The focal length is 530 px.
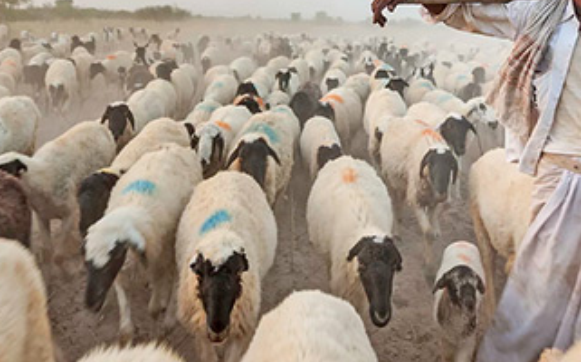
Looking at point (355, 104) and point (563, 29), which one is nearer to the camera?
point (563, 29)

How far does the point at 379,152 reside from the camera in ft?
28.5

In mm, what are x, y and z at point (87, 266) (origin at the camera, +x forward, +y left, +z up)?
(4879, 1648, -641)

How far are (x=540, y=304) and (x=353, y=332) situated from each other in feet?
3.72

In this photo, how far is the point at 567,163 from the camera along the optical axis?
2.93 meters

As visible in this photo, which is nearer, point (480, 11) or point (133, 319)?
point (480, 11)

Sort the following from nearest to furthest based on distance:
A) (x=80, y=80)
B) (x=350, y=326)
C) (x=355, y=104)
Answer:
1. (x=350, y=326)
2. (x=355, y=104)
3. (x=80, y=80)

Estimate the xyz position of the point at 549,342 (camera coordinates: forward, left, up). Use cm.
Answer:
(331, -160, -95)

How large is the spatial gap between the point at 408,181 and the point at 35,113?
7.13m

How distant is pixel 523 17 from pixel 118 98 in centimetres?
1535

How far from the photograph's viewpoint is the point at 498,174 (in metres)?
5.42

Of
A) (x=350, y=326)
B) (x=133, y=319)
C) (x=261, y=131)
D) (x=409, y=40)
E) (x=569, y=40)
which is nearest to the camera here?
(x=569, y=40)

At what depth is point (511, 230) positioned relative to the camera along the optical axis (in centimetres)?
480

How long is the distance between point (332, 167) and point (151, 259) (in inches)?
91.2

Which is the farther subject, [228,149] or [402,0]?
[228,149]

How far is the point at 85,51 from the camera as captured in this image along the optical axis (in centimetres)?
1963

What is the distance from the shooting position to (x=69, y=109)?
49.7 ft

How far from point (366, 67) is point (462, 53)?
16.1 metres

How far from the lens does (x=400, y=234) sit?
7.31 metres

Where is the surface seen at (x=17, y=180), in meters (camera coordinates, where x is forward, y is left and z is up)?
(5.88, 2.75, 0.10)

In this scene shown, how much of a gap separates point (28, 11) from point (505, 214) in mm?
43921

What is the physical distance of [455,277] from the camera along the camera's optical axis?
4.17m

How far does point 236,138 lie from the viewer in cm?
832
